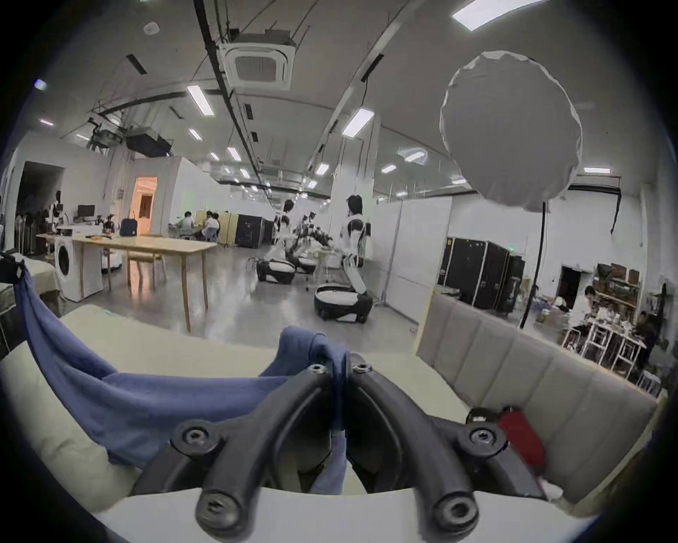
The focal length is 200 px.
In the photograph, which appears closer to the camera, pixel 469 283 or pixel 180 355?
pixel 180 355

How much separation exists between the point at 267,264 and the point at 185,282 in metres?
2.04

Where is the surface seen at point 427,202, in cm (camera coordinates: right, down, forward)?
(123.5, -97.7, 252.4)

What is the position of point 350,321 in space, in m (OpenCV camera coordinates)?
(0.133, 0.605, 2.378)

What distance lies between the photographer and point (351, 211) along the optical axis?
2342 millimetres

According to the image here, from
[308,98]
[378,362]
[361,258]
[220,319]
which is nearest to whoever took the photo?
[378,362]

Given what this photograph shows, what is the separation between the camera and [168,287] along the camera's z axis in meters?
2.25

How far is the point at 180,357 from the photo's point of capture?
1.866ft

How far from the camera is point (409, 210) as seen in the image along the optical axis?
2.85 m

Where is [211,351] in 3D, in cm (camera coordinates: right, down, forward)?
(-52.6, 32.9, 67.5)

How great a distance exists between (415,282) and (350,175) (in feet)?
13.54

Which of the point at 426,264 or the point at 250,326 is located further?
the point at 426,264

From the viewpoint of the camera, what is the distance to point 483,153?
77.8 cm

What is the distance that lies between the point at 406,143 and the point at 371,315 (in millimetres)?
6257

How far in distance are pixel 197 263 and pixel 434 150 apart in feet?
26.72

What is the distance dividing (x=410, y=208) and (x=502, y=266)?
2442 mm

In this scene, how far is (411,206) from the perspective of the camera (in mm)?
2816

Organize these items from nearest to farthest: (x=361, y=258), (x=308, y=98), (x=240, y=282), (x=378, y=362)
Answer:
(x=378, y=362) < (x=361, y=258) < (x=240, y=282) < (x=308, y=98)

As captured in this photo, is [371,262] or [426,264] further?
[371,262]

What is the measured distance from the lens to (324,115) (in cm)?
500.1

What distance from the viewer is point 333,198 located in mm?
5477

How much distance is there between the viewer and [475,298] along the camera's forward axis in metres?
3.11

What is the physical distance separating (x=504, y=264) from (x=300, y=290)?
4126 mm
